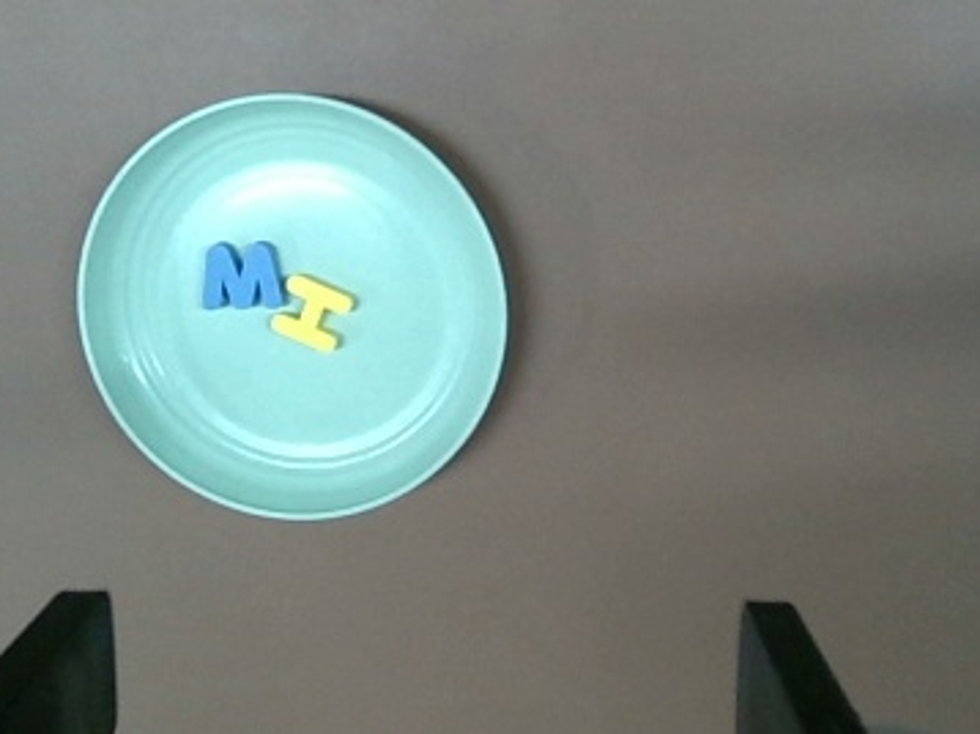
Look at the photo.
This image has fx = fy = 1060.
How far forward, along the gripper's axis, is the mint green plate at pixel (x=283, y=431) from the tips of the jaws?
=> Something like 0.348 meters.
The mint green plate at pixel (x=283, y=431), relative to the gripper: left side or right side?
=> Left for the mint green plate at pixel (x=283, y=431).
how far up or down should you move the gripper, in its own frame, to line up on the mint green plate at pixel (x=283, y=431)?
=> Move 0.055 meters down.
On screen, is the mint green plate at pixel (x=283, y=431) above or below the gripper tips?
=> In the image, the mint green plate at pixel (x=283, y=431) is above the gripper tips.
